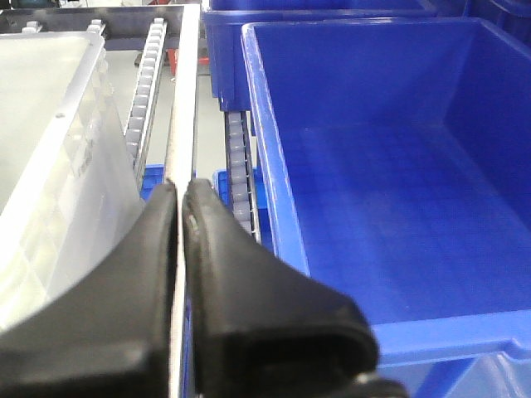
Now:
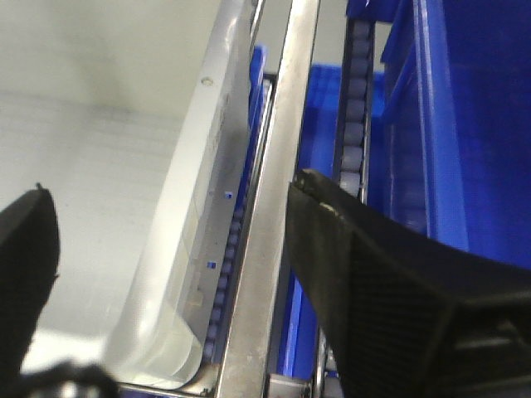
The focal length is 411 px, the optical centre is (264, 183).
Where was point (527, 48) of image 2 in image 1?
[350, 116]
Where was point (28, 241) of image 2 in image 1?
on the gripper
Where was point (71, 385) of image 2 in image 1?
on the gripper
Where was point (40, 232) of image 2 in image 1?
on the gripper
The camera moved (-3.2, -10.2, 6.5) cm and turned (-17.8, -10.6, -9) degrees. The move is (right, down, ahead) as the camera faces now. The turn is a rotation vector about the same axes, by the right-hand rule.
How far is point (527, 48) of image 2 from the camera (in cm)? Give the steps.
Match in image 1: (350, 116)
Lens distortion: small
With the camera's turn undone = (350, 116) rotated by (17.8, 10.6, 9) degrees = (471, -12)
Disparity in y = -12 - 48 = -60 px
Pixels from centre = -12 - 183 = -195 px
Depth = (focal length * move down - pixels from centre * move ahead) / disparity = (411 * (-10.2) - (-195) * 6.5) / (-60) = (-4192.2 - (-1267.5)) / (-60) = -2924.7 / (-60) = 48.7 cm
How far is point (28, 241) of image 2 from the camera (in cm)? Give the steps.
Match in image 1: it moves with the camera, so can't triangulate
Estimated depth ~ 9.8 cm
